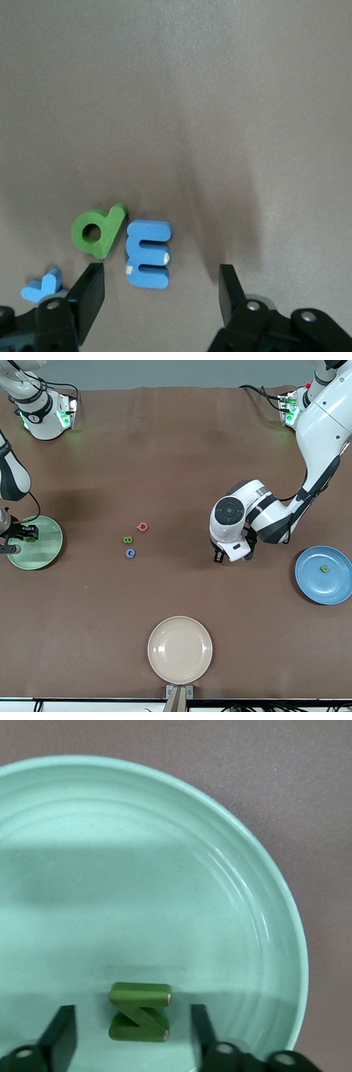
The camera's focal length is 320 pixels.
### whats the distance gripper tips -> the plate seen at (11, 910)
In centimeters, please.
approximately 8.2 cm

